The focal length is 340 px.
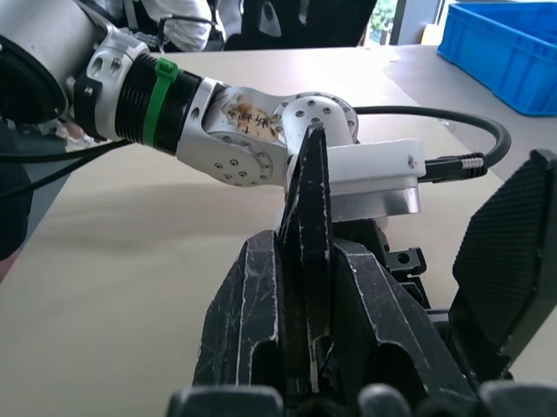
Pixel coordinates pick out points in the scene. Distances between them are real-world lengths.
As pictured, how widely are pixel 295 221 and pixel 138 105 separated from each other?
170 mm

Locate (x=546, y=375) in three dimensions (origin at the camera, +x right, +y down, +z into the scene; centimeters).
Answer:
(12.7, 7.9, 15.6)

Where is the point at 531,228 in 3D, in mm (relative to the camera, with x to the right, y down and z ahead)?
(54, 5, 71)

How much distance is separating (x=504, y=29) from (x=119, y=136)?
50.4 cm

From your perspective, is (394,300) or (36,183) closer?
(394,300)

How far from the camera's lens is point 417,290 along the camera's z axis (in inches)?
6.21

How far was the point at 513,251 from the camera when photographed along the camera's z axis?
0.250 feet

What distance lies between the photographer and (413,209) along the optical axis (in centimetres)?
10.9

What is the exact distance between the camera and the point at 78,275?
0.212m

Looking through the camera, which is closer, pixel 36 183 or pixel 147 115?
pixel 147 115

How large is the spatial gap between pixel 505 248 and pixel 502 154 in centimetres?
7.1

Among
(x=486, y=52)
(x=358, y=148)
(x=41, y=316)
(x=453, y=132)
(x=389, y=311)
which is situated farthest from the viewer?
(x=486, y=52)

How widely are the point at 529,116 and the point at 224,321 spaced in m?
0.490

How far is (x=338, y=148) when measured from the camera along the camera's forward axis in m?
0.108

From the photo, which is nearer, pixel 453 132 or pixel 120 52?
pixel 120 52

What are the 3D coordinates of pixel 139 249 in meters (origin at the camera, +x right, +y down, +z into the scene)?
(-0.092, 0.029, 0.230)

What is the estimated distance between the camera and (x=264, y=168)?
220mm

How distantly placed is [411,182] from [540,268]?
4.4 cm

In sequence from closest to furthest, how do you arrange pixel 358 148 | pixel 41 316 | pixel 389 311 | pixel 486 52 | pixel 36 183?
pixel 389 311, pixel 358 148, pixel 41 316, pixel 36 183, pixel 486 52

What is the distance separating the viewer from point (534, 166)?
0.070 metres

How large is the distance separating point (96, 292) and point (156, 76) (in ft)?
0.444

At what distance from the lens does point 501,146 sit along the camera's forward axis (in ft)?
0.440

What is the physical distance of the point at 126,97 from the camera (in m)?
0.204
